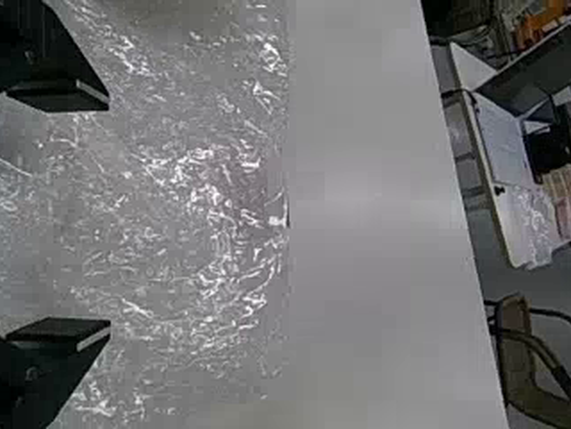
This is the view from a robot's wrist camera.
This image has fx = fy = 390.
**From the camera's point of view, is the spot at (427,92) more than 100 cm away?**
no

**Compared to the spot at (445,251), how much farther from the lens is the spot at (502,353)?**
106.3 cm

**Which of these two is further from the camera: the spot at (218,403), the spot at (432,156)?**
the spot at (432,156)

**how far away is the spot at (484,322) from the camera in this shot**
46.3 cm

**Determine whether the spot at (414,152) is located at a distance greater than 20 cm from the camera.**
yes

